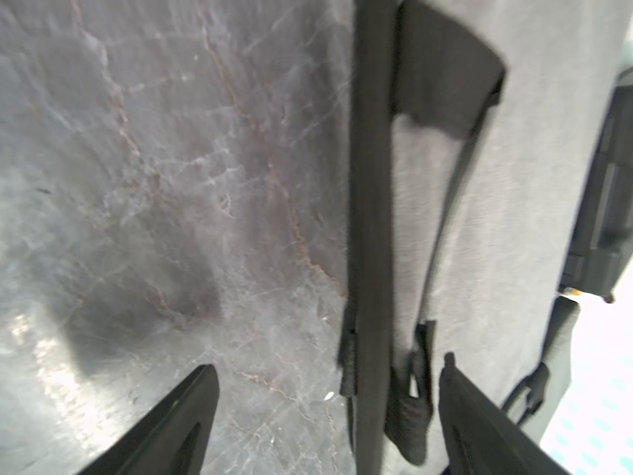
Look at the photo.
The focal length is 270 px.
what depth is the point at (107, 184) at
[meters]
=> About 0.084 meters.
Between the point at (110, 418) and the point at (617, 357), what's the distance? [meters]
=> About 0.786 meters.
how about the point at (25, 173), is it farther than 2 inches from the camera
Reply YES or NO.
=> YES.
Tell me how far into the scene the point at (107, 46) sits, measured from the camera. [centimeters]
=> About 7.6 centimeters.
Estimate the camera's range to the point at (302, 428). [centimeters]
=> About 16.0 centimeters.
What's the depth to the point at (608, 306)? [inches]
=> About 19.1 inches.
